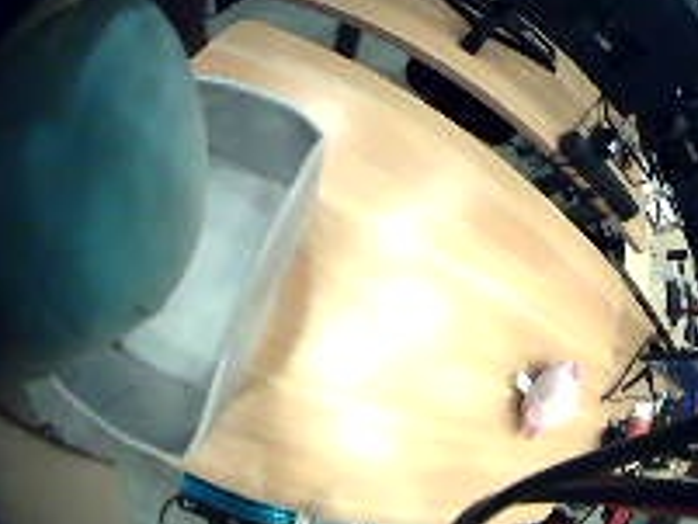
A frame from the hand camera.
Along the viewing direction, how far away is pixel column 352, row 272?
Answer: 386 mm
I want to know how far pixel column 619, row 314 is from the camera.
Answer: 483 mm
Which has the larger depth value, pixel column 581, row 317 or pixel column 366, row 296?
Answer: pixel column 581, row 317
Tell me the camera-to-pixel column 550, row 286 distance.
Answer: 445 mm
